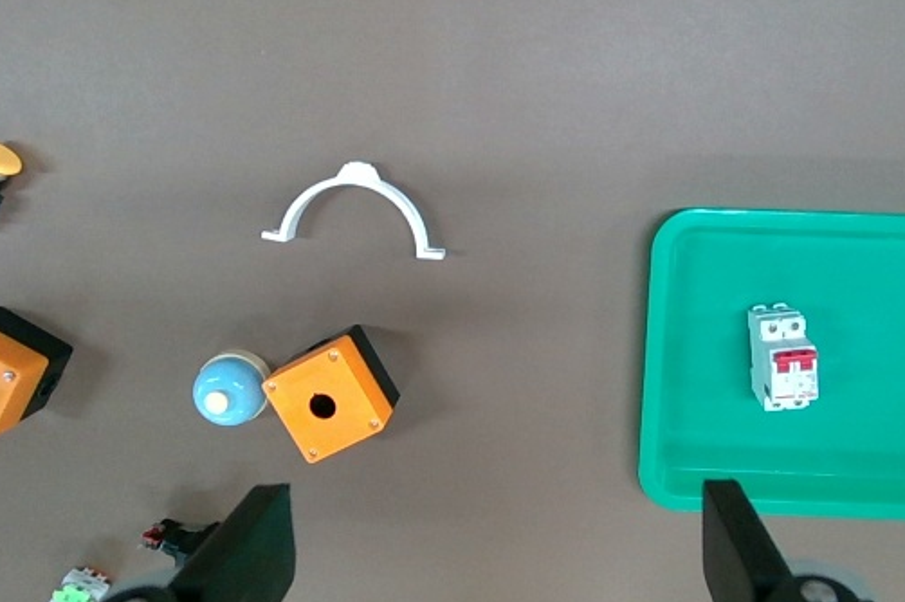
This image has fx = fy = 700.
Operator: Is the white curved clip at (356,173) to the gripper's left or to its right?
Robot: I'd say left.
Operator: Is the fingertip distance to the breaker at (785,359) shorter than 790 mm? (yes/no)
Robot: Yes
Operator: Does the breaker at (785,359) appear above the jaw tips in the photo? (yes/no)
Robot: Yes.
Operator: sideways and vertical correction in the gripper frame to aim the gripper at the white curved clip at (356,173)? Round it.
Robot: Go 14 cm left and 7 cm up.
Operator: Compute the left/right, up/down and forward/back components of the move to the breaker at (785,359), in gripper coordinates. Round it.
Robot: It's 20 cm right, 7 cm down and 36 cm forward in the gripper's frame.
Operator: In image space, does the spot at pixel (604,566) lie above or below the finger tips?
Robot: In the image, the spot at pixel (604,566) is below the finger tips.
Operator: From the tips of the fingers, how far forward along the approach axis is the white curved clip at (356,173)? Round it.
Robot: Close to 41 cm.
